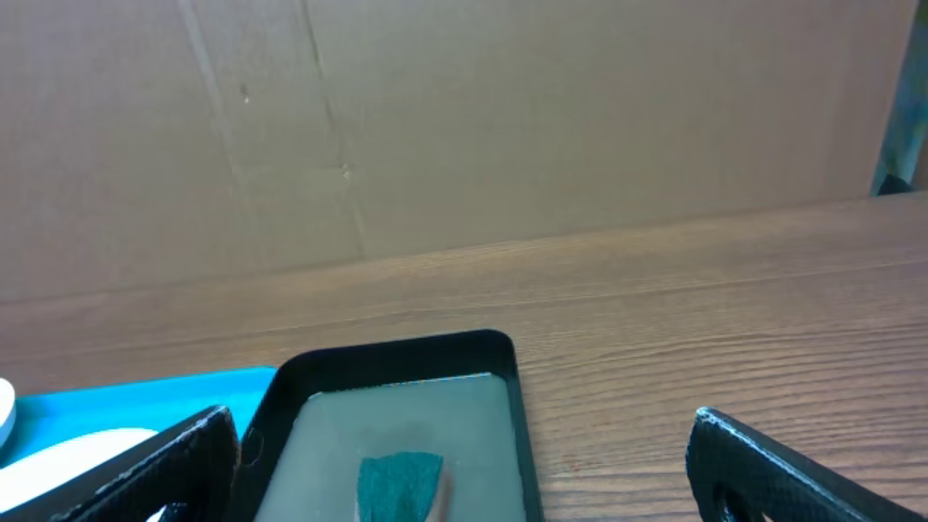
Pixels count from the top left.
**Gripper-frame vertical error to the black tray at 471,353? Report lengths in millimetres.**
155 mm down.

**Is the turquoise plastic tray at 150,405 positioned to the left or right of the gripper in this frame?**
Left.

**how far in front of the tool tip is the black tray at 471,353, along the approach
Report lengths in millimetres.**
242 mm.

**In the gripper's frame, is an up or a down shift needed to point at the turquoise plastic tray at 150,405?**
Down.

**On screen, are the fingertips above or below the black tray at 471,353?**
Below.

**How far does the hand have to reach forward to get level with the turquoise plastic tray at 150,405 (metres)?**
0.250 m.

